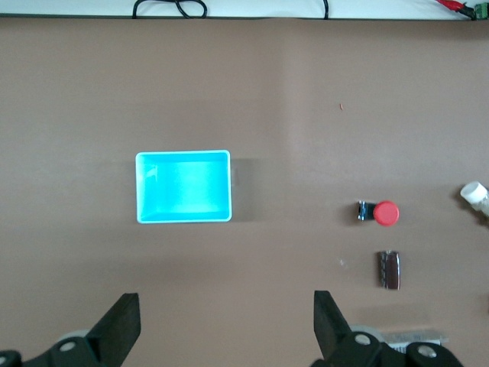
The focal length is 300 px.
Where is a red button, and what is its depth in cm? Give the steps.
Position in the image: (386, 210)
Edge pixels: (374, 213), (399, 213)
Span in pixels = 399 - 374 = 25 px
Physical span ~ 3.8 cm
Distance = focal length * physical span / span in pixels = 300 * 3.8 / 25 = 45.6 cm
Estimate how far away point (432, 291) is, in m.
0.520
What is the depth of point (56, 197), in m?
0.517
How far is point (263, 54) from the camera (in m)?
0.521
